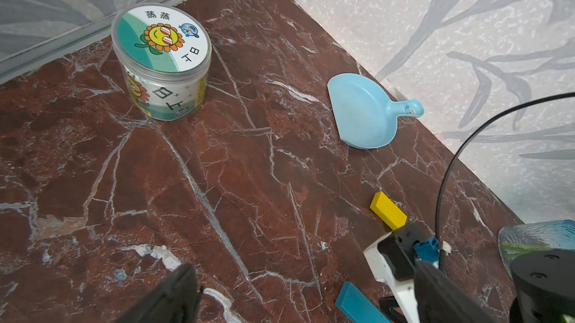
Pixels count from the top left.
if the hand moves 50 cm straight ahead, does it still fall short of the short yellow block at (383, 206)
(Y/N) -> N.
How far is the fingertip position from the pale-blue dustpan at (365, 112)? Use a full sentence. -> The distance separating the pale-blue dustpan at (365, 112) from the fingertips is 39 cm.
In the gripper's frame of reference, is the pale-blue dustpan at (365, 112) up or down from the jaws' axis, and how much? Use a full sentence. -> The TCP, moving up or down in the gripper's own frame to center on the pale-blue dustpan at (365, 112), needs to go 6 cm down.
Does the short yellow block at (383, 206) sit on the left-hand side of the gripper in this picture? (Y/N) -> N.
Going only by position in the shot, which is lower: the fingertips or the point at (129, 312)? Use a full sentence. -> The point at (129, 312) is lower in the shot.
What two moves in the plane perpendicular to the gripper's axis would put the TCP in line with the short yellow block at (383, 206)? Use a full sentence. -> Aligning the claw with the short yellow block at (383, 206) in gripper coordinates takes 13 cm right and 16 cm down.
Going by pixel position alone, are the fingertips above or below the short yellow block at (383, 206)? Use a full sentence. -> The fingertips appear below the short yellow block at (383, 206) in the picture.
